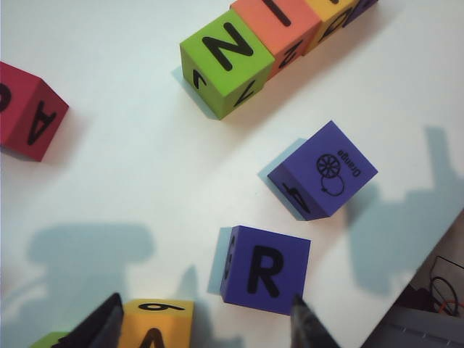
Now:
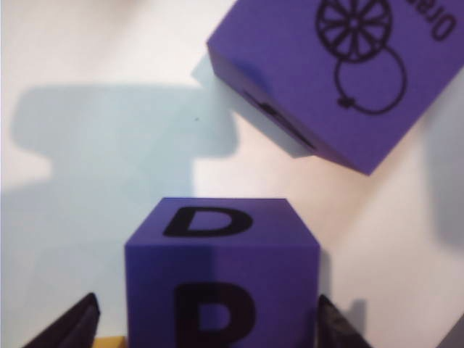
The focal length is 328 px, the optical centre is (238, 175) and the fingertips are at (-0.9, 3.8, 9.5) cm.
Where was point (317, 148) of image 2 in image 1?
[310, 211]
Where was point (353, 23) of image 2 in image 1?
[328, 166]
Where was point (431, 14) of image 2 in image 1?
[353, 168]
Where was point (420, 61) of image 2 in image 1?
[349, 182]
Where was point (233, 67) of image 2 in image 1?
[283, 173]
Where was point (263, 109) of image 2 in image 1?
[288, 193]
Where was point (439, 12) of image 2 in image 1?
[355, 168]
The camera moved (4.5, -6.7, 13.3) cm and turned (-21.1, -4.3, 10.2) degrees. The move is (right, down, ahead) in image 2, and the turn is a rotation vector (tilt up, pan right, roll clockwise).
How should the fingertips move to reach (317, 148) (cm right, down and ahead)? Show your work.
In image 1: (310, 211)
Lens distortion: small
Corrected for the turn = (310, 211) rotated by (21.1, 4.3, -10.2) degrees = (334, 71)
Shift in y = 71 - 148 = -77 px
Pixels from centre = 71 - 175 = -104 px
Depth = (focal length × move down - pixels from centre × move ahead) / shift = (328 × (-6.7) - (-104) × 13.3) / (-77) = (-2197.6 - (-1383.2)) / (-77) = -814.4 / (-77) = 10.6 cm
Right of the camera = (x - centre x) × depth / focal length = (317 - 238) × 10.6 / 328 = 2.6 cm
Down from the camera = (y - centre y) × depth / focal length = (148 - 175) × 10.6 / 328 = -0.9 cm
From the fingertips = (right, down, depth) - fingertips = (2.6, -0.9, 10.6) - (-0.9, 3.8, 9.5) = (3.5, -4.7, 1.1) cm
Between the fingers? no
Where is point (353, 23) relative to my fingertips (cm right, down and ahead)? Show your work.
In image 1: (328, 166)
Lens distortion: small
Corrected for the turn = (328, 166) rotated by (21.1, 4.3, -10.2) degrees = (350, 16)
Shift in y = 16 - 23 = -7 px, too small to triangulate
Estimated depth ≈ 7.5 cm
Right of the camera = (x - centre x) × depth / focal length = (353 - 238) × 7.5 / 328 = 2.6 cm
Down from the camera = (y - centre y) × depth / focal length = (23 - 175) × 7.5 / 328 = -3.5 cm
From the fingertips = (right, down, depth) - fingertips = (2.6, -3.5, 7.5) - (-0.9, 3.8, 9.5) = (3.5, -7.3, -2.0) cm
Between the fingers? no
